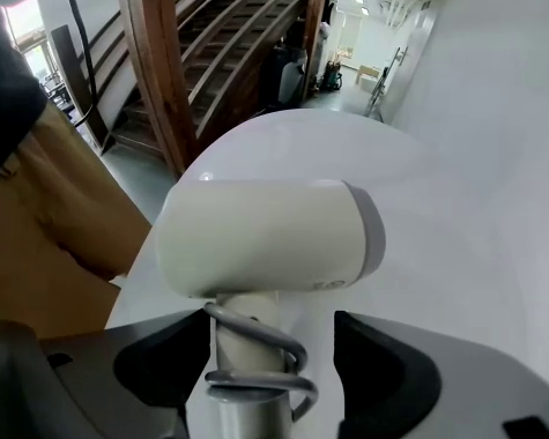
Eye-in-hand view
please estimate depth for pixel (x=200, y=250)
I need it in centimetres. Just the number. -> 7.6
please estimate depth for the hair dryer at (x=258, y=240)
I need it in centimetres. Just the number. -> 7.7
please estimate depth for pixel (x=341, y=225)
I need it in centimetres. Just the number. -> 8.1
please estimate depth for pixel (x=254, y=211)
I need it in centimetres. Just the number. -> 8.0
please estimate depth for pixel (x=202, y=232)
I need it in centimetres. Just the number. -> 7.6
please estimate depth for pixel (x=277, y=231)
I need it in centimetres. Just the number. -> 7.8
